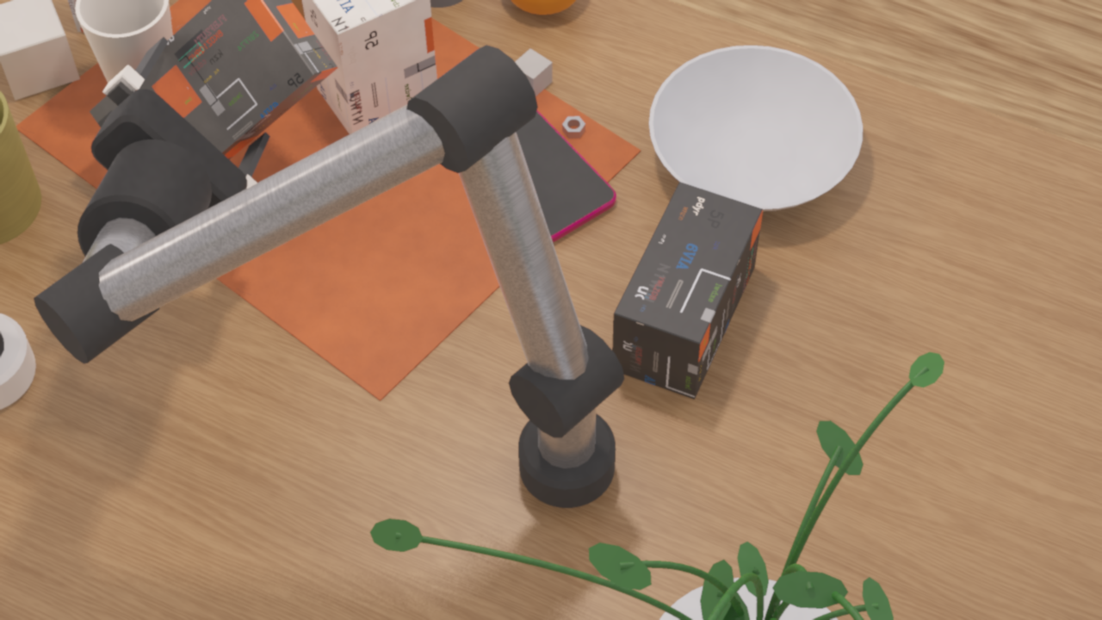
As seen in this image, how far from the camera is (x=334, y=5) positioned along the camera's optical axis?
1404 millimetres

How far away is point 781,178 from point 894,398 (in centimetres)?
53.8

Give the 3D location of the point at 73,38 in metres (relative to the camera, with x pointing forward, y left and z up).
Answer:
(1.559, 0.403, 0.229)

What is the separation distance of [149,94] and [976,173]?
64.6 centimetres

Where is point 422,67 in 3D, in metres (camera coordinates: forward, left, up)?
(1.470, 0.102, 0.193)

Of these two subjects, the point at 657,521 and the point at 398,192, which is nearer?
the point at 657,521

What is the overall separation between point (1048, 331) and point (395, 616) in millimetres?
530

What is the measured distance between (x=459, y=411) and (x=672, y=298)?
178 millimetres

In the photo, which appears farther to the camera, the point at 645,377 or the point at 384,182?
the point at 645,377

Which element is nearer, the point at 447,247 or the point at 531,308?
the point at 531,308

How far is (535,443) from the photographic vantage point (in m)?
1.289

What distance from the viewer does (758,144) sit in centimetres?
148.1

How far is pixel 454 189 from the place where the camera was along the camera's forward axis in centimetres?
146.1

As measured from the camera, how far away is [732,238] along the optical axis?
1.340m

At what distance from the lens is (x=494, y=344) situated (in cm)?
138.0

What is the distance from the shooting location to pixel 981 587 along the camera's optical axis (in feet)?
4.146

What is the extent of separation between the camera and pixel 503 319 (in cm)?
139.3

